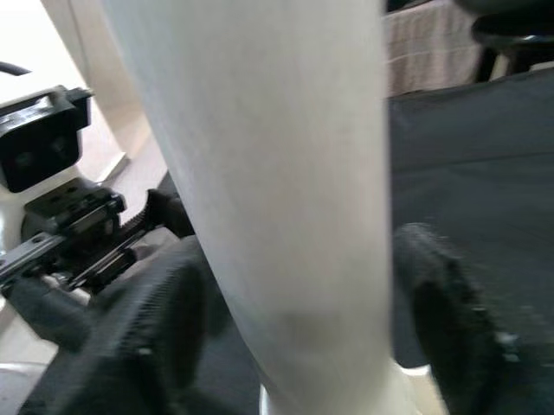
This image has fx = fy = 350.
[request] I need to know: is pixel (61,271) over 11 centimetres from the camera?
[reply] yes
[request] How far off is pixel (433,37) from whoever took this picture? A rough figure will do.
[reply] It's 82 centimetres away.
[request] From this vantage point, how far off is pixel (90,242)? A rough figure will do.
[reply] It's about 19 centimetres away.
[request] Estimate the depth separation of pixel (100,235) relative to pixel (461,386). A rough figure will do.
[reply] Just about 13 centimetres.
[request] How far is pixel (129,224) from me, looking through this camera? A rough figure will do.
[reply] 21 centimetres or so.
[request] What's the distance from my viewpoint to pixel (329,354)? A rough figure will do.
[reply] Around 8 centimetres.
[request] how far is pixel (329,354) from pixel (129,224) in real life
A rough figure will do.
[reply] Just about 17 centimetres.
